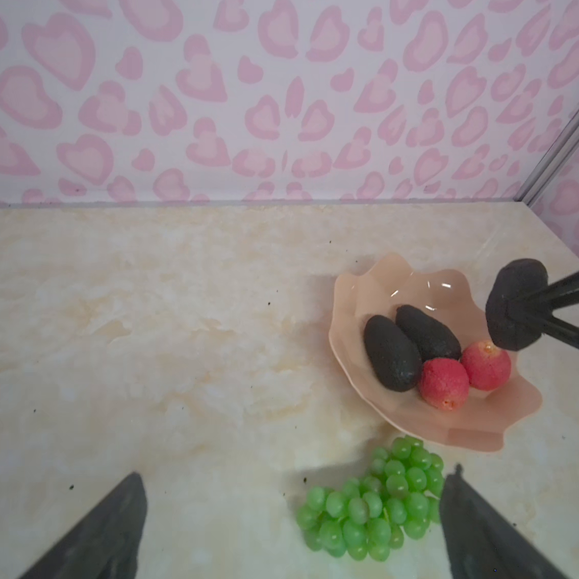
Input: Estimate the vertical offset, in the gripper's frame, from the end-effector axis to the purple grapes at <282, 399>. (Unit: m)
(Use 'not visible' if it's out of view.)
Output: not visible
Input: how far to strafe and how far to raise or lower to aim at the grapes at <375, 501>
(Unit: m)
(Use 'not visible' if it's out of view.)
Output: right 0.074 meters, down 0.190 meters
